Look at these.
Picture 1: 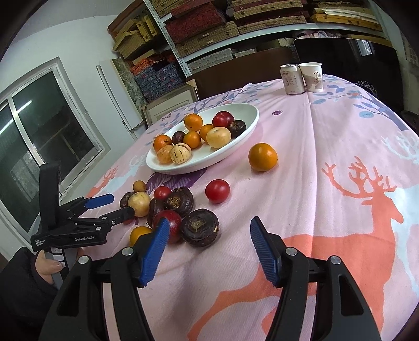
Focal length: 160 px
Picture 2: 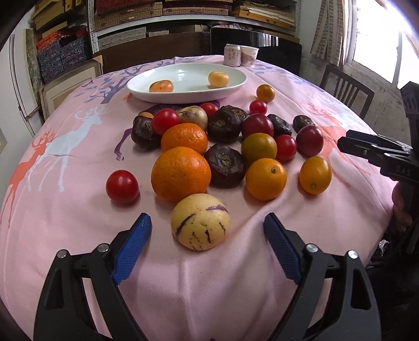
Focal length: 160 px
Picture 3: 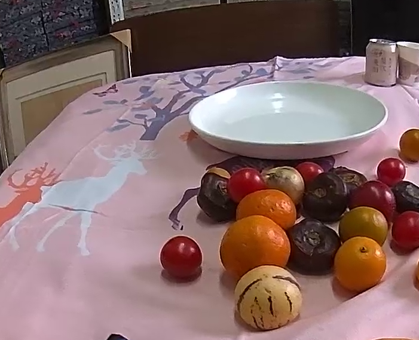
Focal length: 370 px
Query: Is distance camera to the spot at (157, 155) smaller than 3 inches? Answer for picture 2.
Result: no
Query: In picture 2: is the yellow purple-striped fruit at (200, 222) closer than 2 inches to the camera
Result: no
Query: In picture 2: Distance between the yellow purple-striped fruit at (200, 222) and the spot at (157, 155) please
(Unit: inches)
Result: 4.3
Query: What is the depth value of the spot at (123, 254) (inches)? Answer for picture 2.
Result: 2.7
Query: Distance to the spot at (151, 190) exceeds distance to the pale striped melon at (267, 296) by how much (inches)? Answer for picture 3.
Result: 7.5
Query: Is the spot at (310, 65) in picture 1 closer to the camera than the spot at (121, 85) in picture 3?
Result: yes
